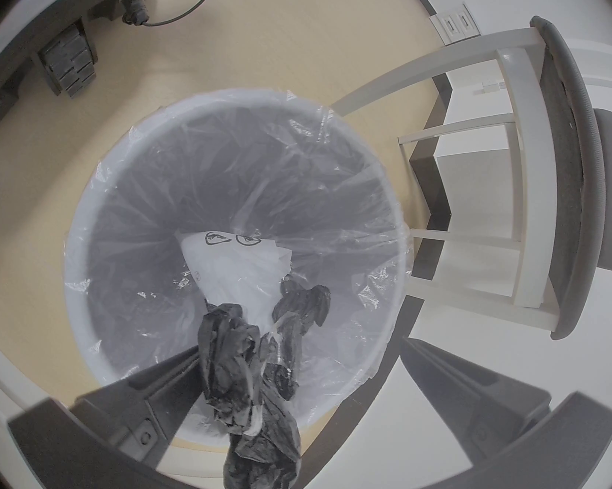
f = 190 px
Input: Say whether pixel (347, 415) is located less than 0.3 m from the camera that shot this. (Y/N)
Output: N
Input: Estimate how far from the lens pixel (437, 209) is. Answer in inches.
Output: 27.8 in
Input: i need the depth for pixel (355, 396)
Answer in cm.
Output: 51.7 cm
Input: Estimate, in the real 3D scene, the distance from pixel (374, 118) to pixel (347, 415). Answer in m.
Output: 0.943 m
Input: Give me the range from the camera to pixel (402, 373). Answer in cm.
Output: 47.6 cm
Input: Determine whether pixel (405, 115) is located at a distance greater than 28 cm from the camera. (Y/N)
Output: Y
